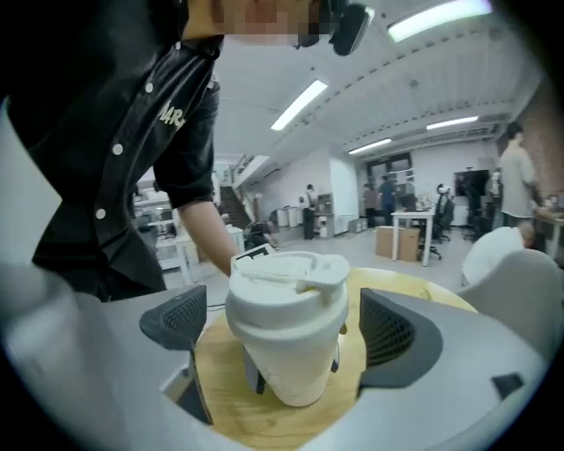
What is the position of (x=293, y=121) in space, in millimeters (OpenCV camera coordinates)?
(312, -2301, 2618)

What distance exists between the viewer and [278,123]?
207.8cm

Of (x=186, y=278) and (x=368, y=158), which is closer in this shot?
(x=186, y=278)

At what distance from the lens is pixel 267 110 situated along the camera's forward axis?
2152 millimetres

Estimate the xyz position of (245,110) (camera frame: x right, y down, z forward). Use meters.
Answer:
(-0.648, -2.142, 2.064)

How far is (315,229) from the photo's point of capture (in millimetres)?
4021

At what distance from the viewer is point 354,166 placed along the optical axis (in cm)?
442.1

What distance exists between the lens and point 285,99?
189.9 cm

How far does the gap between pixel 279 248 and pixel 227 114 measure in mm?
3228

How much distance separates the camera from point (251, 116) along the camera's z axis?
7.476 ft

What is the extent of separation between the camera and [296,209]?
500.1cm

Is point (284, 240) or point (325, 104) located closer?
point (325, 104)

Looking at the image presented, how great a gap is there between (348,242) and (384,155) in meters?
3.79

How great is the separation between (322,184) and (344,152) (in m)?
1.51

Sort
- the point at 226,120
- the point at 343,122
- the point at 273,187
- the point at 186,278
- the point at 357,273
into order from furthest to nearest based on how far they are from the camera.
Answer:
the point at 273,187 > the point at 343,122 > the point at 226,120 > the point at 186,278 > the point at 357,273

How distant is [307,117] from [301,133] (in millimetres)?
484

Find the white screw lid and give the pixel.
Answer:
[286,273]

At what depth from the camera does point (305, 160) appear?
4.43m
